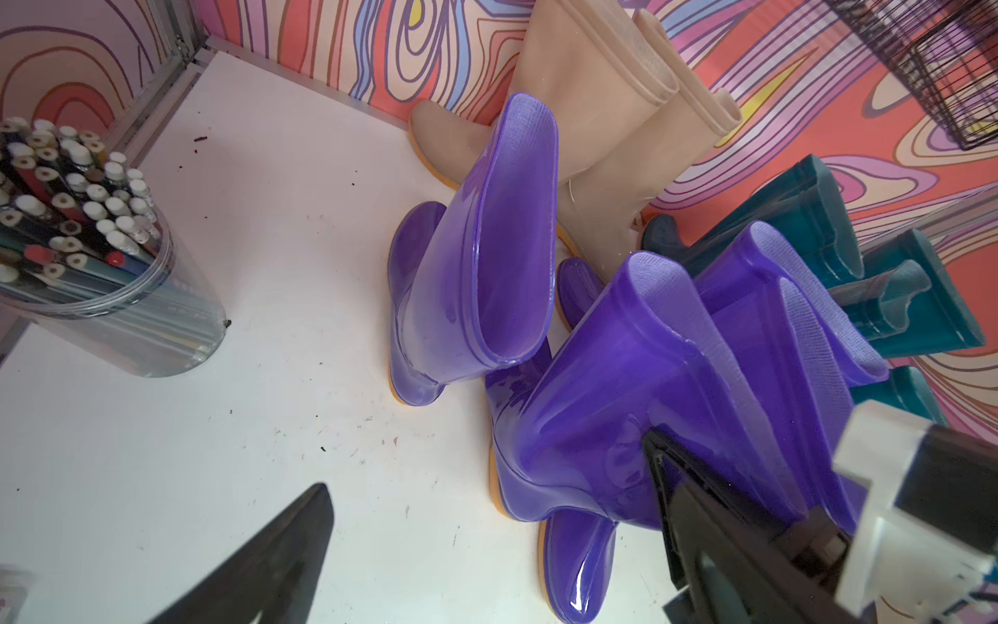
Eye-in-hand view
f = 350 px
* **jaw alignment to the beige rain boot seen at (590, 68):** right: 8.8 centimeters; up: 12.9 centimeters
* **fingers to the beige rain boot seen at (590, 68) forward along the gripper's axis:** 33.9 centimeters
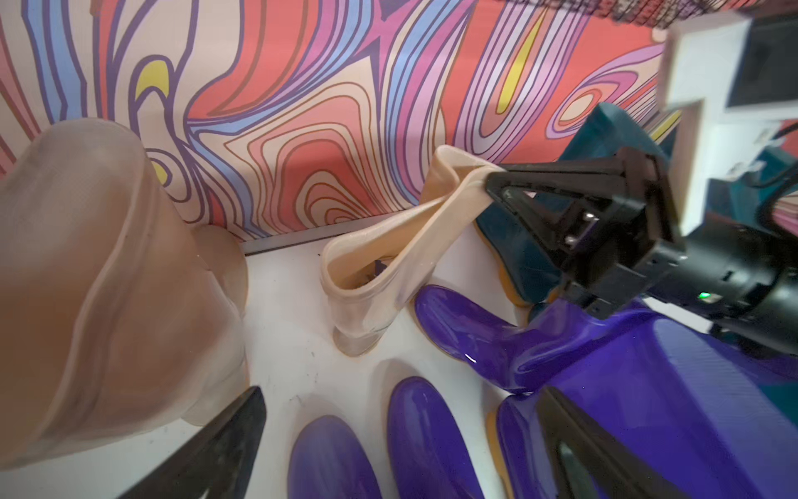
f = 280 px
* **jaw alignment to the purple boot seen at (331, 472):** left: 7.0 centimeters; down: 23.0 centimeters
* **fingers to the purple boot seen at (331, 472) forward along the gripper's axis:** 9.2 centimeters
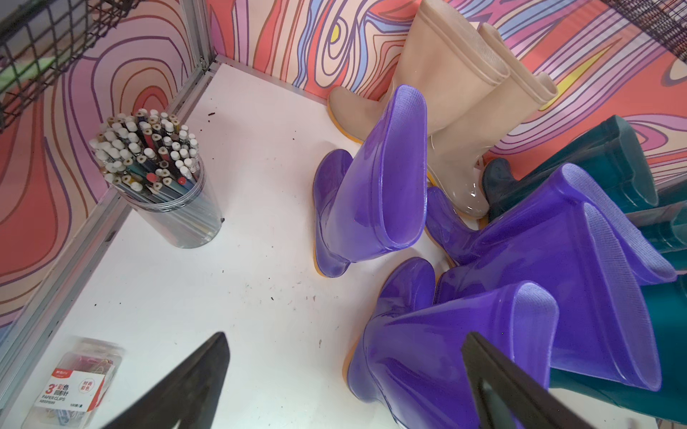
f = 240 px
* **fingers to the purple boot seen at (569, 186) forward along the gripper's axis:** 21.0 centimeters
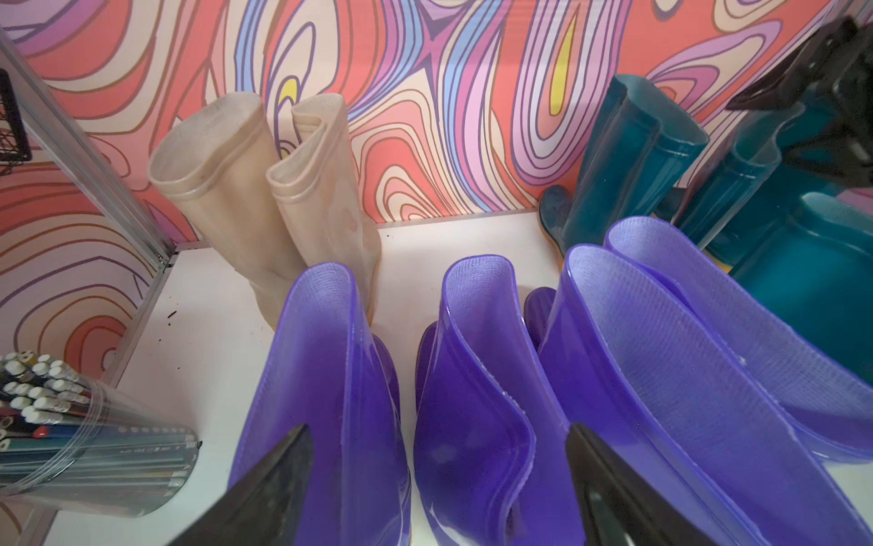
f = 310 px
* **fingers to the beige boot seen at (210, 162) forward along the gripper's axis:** 20.5 centimeters
